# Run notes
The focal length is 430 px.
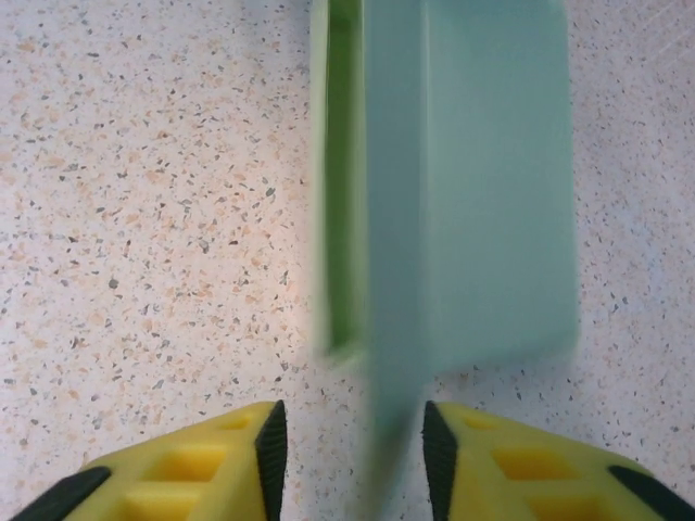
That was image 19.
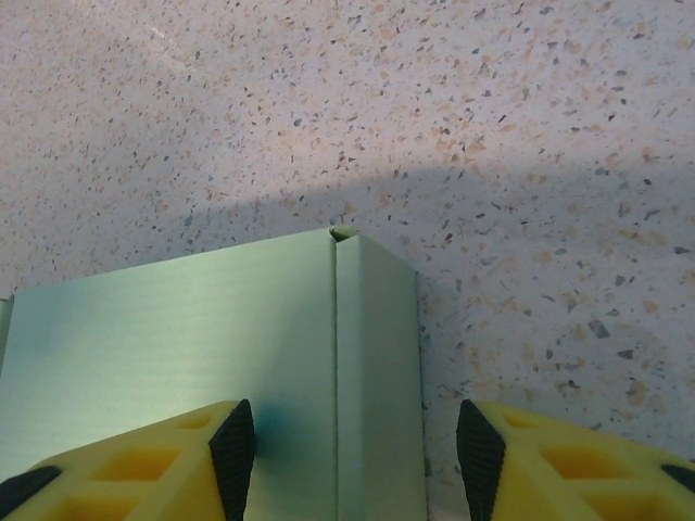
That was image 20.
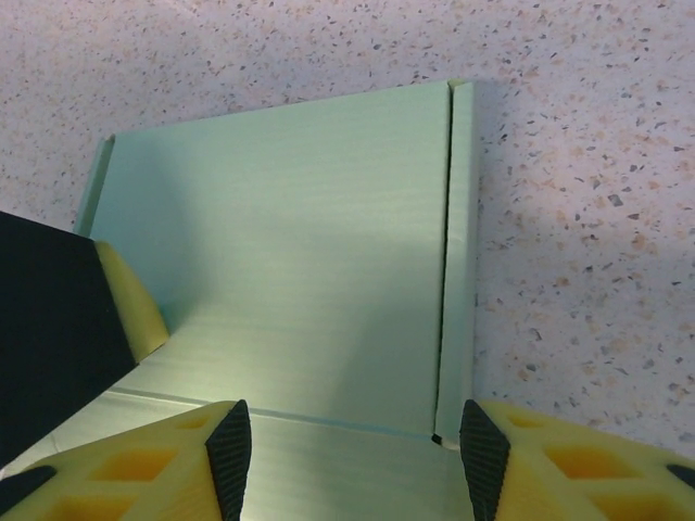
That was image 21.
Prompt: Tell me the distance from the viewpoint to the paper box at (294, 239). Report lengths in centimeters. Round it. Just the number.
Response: 14

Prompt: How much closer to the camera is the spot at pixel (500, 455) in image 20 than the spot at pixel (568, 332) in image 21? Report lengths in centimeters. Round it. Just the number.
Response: 6

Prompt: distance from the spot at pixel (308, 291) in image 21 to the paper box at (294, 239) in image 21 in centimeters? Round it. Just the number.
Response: 2

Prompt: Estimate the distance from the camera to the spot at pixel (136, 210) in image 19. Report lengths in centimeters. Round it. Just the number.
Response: 17

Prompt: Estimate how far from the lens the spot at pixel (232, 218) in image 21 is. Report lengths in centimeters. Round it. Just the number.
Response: 15

